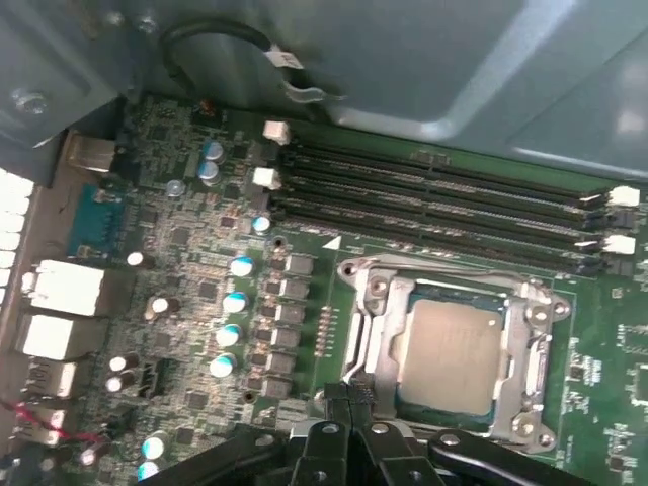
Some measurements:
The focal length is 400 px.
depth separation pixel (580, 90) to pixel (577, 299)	51 mm.
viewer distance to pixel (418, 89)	153 mm.
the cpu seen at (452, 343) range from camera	167 mm.
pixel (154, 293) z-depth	174 mm.
